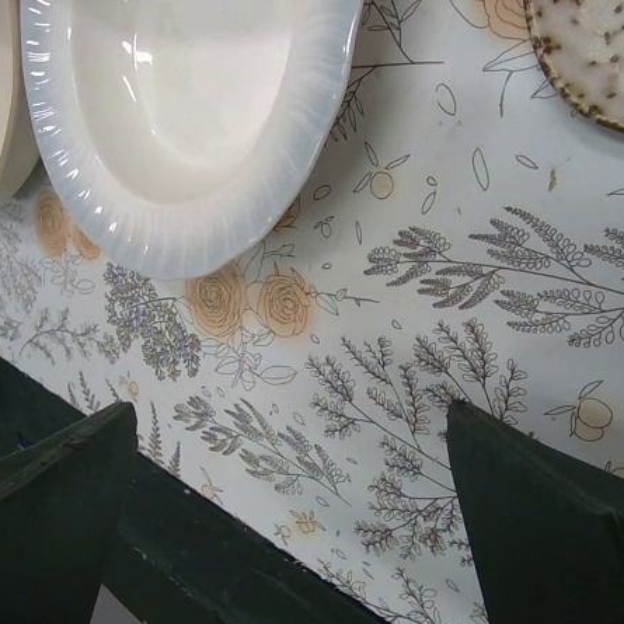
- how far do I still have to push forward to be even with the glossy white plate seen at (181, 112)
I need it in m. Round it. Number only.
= 0.14
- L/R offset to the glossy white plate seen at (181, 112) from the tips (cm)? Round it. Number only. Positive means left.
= 5
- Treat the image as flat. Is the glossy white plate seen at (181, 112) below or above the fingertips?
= above
